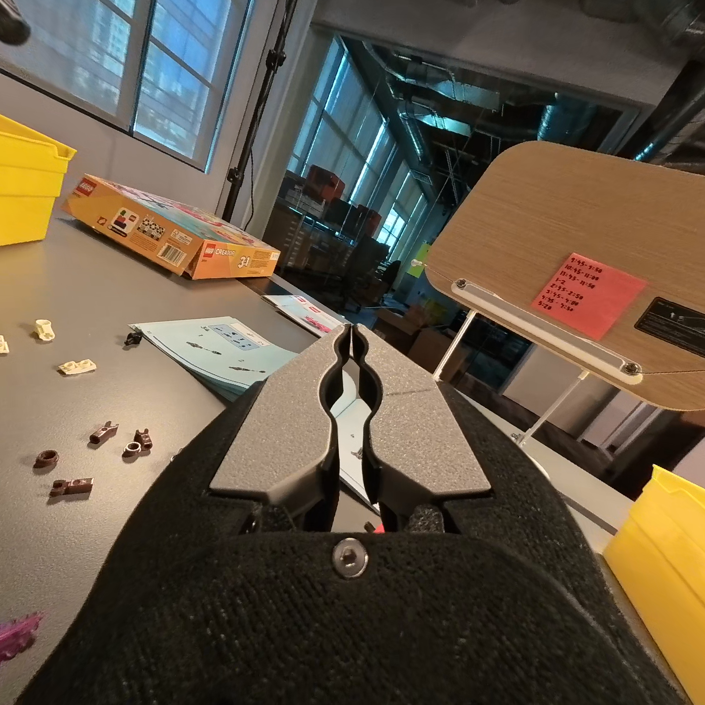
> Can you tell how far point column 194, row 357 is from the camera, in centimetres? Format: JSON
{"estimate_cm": 26.5}
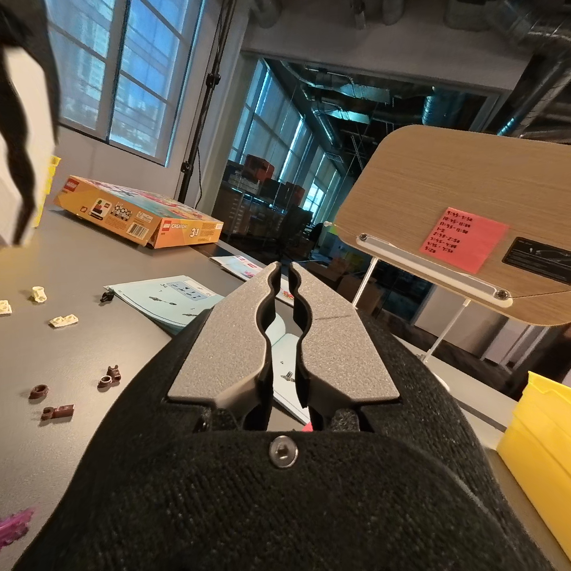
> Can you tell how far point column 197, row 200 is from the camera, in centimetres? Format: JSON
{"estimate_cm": 337.2}
